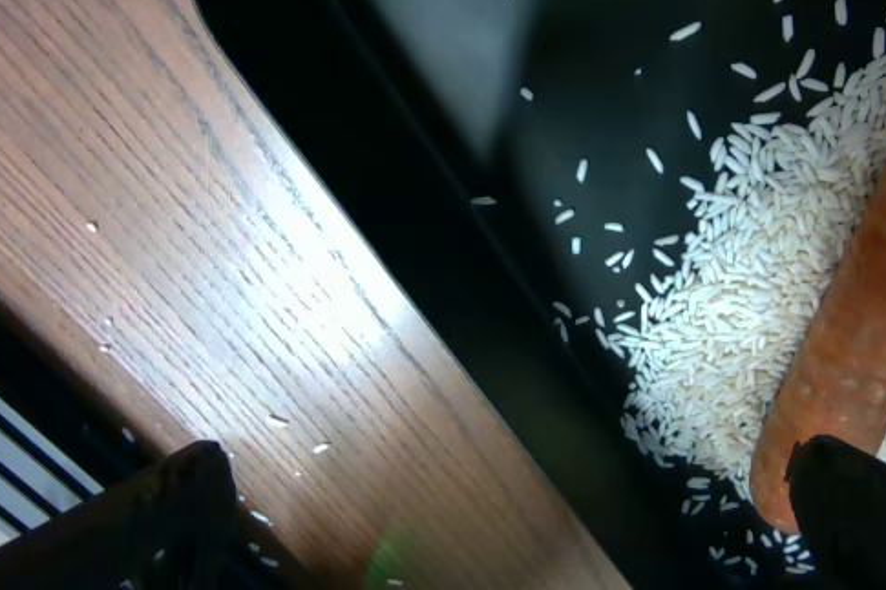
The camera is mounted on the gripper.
The arm's lateral step to align the jaws with the carrot @ (x=850, y=369) is 8.6 centimetres right.
The horizontal offset in the image from the tool tip to the black tray @ (x=382, y=48) is 3.0 centimetres left.
Measured along the approach axis, the fingertips are short of the black tray @ (x=382, y=48) by 8.4 centimetres.
Relative to the camera, the carrot @ (x=850, y=369) sits at a depth of 14.6 centimetres.
In this camera frame, the fingers aim at the black tray @ (x=382, y=48) once they move up.
